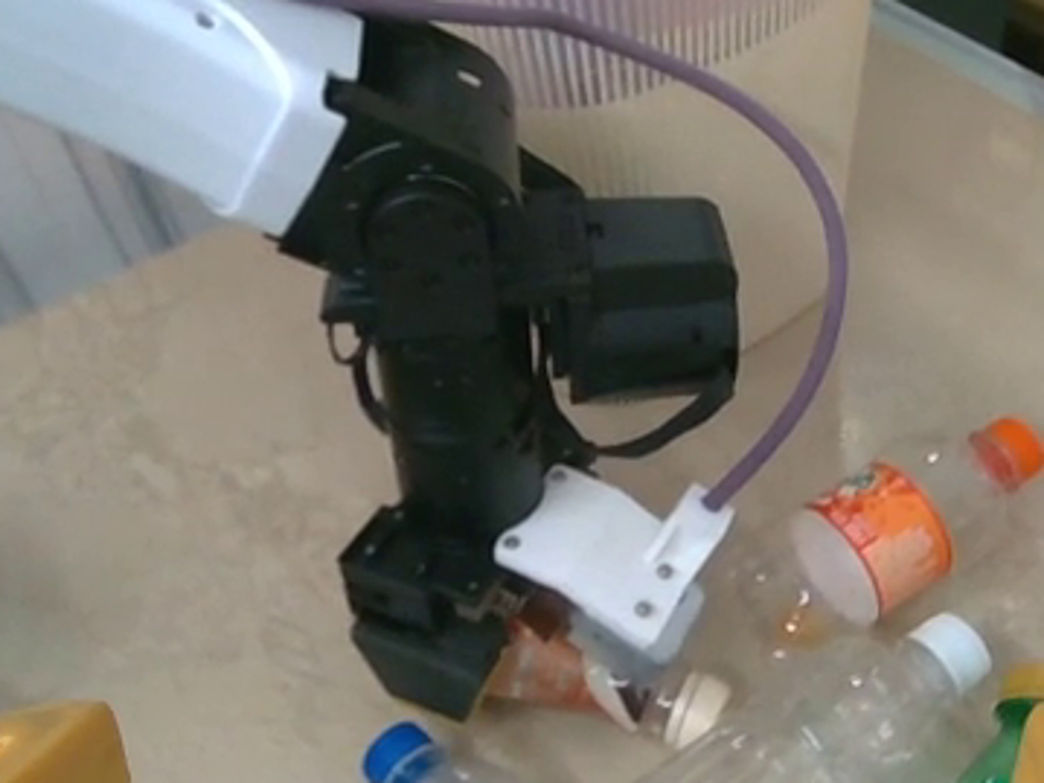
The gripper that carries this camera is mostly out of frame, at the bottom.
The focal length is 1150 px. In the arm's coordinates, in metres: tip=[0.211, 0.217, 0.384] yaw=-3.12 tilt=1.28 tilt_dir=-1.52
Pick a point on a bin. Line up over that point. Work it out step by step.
Bin: at (597, 1)
Spot straight below the gripper: below the image
Gap right in the image ~ -0.002 m
Gap up in the image ~ 0.366 m
Image right, in the arm's axes = (cos(yaw), sin(yaw)) = (cos(-3.12), sin(-3.12)) = (-1.000, -0.022)
Image up, in the arm's axes = (-sin(yaw), cos(yaw)) = (0.022, -1.000)
Move = gap right * image right + gap up * image up = -0.002 * (-1.000, -0.022) + 0.366 * (0.022, -1.000) = (0.010, -0.366) m
Target = tip + move = (0.211, 0.217) + (0.010, -0.366) = (0.221, -0.149) m
Length of the move = sqrt(0.010**2 + (-0.366)**2) = 0.366 m
Lined up before moving (within 0.02 m)? 0.366 >= 0.02, so no
